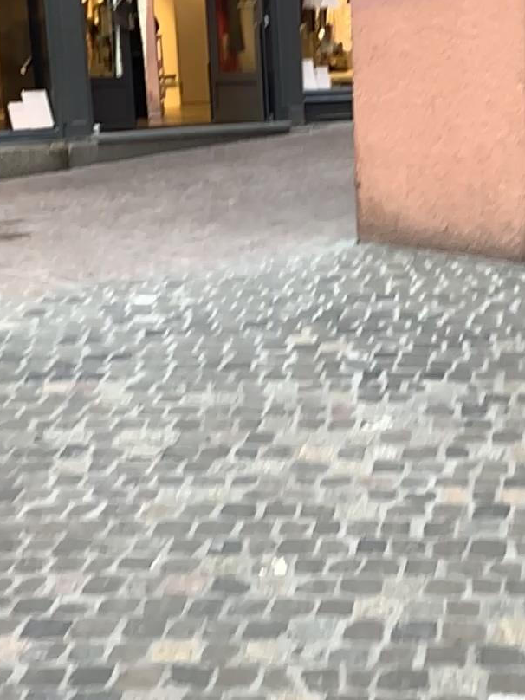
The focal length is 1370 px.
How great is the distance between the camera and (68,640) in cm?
296

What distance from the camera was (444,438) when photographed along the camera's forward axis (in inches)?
153

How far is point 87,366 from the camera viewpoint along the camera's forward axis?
15.6 ft

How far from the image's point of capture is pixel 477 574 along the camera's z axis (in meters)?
3.08

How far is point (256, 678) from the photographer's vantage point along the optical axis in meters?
2.74

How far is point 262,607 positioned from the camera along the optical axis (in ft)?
9.91
